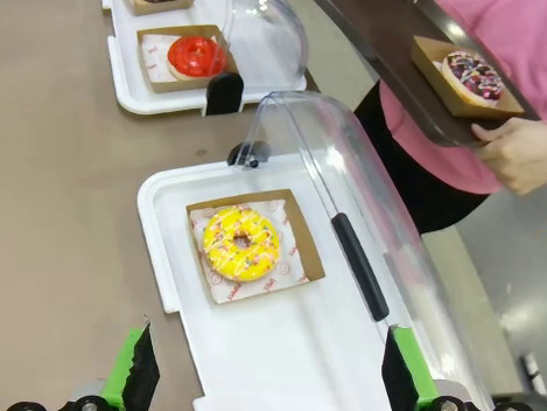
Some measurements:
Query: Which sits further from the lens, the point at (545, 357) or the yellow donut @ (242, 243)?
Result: point at (545, 357)
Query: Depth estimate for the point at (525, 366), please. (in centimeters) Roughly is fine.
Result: 162
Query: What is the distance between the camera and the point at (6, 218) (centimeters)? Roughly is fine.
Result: 46
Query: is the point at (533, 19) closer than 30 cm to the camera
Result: no
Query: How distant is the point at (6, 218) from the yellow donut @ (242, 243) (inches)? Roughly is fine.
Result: 12
